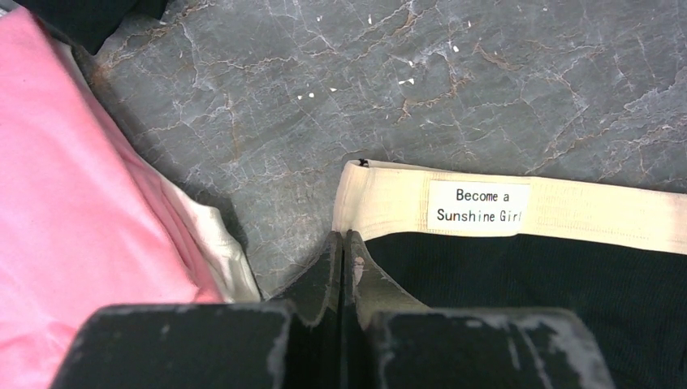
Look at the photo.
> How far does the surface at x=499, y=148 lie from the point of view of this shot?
21.0 centimetres or so.
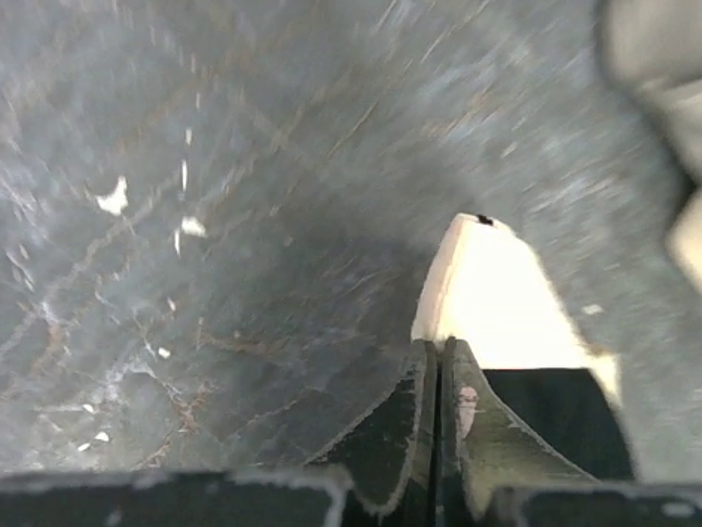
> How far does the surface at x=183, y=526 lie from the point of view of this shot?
3.3 centimetres or so.
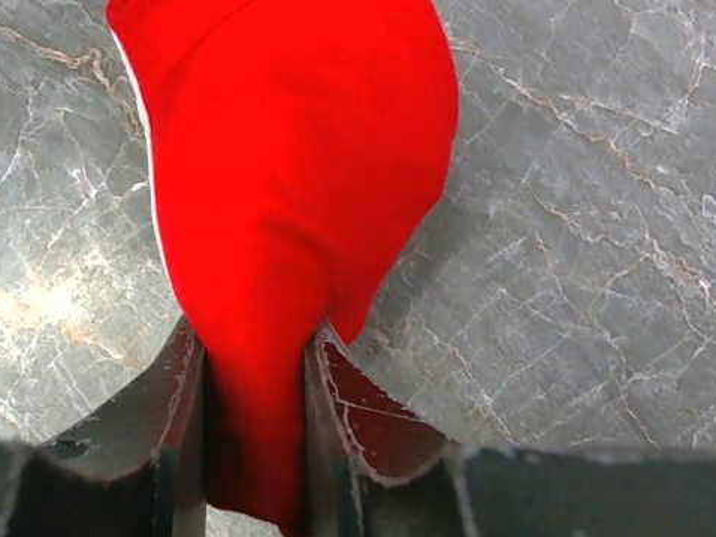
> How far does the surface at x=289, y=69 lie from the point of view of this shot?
11.9 centimetres or so.
